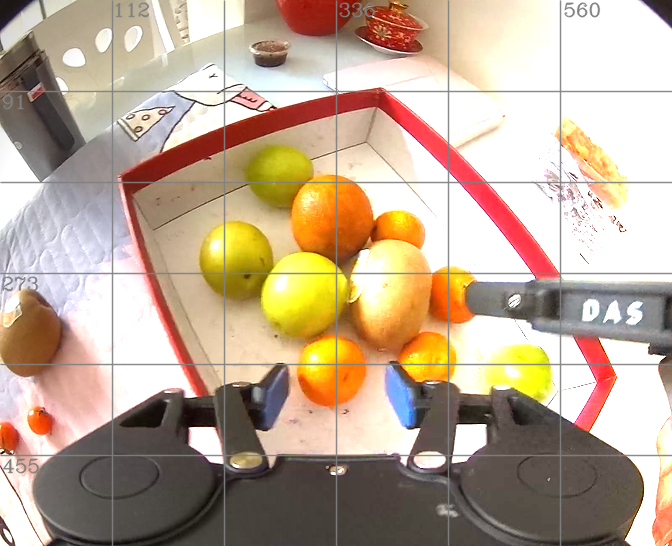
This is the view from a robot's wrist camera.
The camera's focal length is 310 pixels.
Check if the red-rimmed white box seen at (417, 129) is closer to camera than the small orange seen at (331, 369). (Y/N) N
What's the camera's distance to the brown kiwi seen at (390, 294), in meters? 0.173
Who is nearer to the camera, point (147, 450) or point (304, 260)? point (147, 450)
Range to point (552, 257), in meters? 0.299
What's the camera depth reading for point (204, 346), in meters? 0.188
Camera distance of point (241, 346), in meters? 0.193
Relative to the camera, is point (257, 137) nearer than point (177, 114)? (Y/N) Y
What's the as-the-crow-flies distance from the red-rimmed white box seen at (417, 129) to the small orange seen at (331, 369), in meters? 0.196
